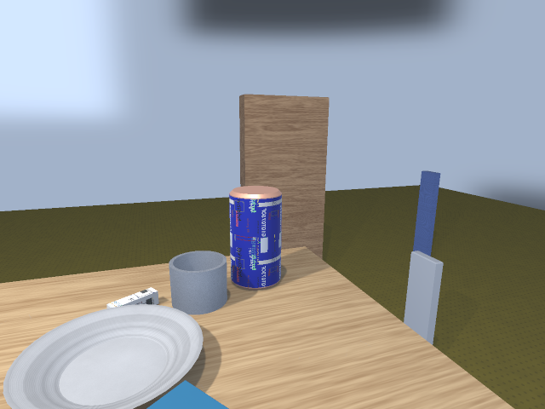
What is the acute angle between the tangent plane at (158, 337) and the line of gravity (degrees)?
62 deg
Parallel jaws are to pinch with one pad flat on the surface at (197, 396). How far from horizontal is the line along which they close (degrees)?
90 deg
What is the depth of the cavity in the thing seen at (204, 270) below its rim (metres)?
0.04 m
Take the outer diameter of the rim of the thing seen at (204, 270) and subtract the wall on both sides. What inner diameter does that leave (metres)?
0.06 m
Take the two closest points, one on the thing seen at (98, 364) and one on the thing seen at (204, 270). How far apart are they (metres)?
0.02 m
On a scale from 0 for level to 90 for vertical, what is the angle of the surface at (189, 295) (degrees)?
89 deg
